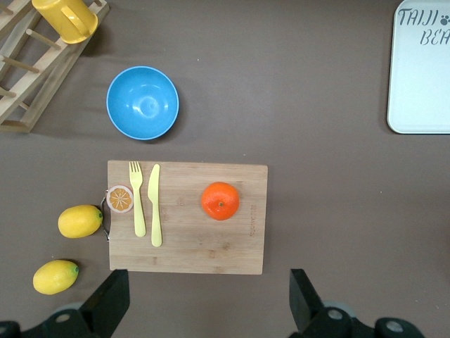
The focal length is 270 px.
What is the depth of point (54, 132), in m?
0.558
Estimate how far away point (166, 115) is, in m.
0.540
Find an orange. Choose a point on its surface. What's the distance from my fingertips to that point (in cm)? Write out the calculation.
Where the fingertips would meet: at (210, 275), depth ≈ 16.4 cm
Orange: at (221, 196), depth ≈ 51.2 cm
Forward = object depth − fingertip depth = 51.2 − 16.4 = 34.8 cm
Right of the fingertips ≈ -0.1 cm
Down from the fingertips ≈ -1.6 cm
Distance = √(forward² + right² + down²) = √(34.8² + (-0.1)² + (-1.6)²) = 34.8 cm
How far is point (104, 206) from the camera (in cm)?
57.5
